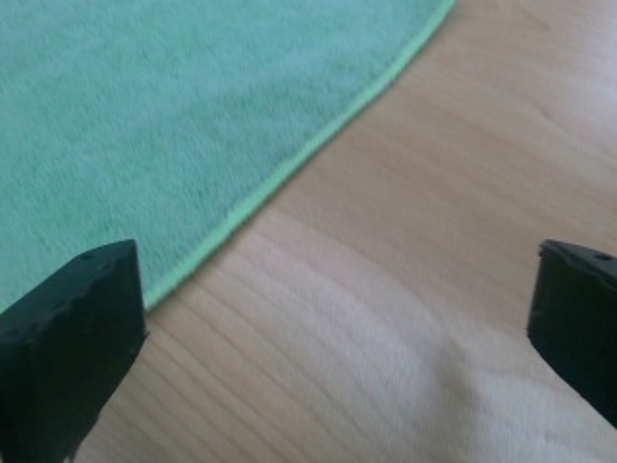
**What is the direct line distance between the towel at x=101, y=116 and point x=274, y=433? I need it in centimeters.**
14.7 centimeters

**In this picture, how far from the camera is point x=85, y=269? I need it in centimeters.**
7.2 centimeters

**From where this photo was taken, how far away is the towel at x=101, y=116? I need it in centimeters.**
18.0 centimeters

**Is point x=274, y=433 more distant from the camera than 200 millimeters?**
no

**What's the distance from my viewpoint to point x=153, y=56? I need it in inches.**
7.7 inches

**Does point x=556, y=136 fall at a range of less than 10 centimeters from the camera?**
no

